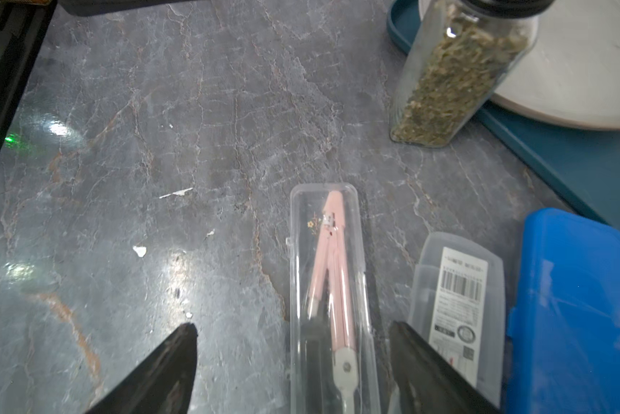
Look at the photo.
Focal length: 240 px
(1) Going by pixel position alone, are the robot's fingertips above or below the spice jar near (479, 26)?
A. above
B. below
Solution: B. below
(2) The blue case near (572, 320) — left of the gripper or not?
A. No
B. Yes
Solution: A. No
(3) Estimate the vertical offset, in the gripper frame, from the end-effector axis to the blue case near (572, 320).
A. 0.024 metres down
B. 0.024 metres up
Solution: A. 0.024 metres down
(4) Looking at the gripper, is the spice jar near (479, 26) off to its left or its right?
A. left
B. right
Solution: B. right
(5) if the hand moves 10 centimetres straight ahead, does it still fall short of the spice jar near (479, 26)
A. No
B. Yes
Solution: A. No
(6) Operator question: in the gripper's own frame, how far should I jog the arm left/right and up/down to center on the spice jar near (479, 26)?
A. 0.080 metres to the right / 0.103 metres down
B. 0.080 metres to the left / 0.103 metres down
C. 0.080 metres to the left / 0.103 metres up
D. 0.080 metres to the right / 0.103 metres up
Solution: D. 0.080 metres to the right / 0.103 metres up
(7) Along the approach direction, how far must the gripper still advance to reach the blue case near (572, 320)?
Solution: 0.026 metres
